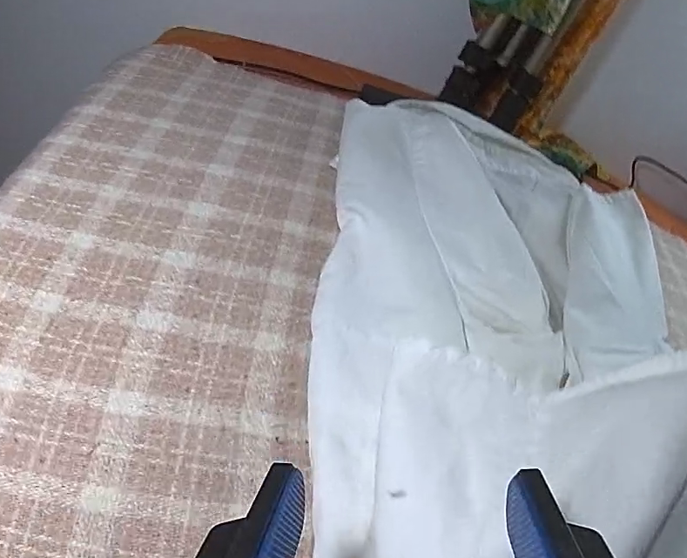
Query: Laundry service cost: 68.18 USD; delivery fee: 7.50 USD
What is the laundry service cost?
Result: 68.18 USD
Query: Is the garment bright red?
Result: No, it's white.
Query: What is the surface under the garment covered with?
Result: A plaid cloth.
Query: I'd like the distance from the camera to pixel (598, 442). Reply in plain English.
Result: Roughly 151 mm.
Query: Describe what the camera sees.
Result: A piece of clothing lies on a surface covered with checked fabric, with a wooden edge and a plain wall behind it. Two gripper fingers with blue pads reach in from the bottom of the view. Near the top right there are some dark and metallic cylindrical parts beside a colourful patterned object.
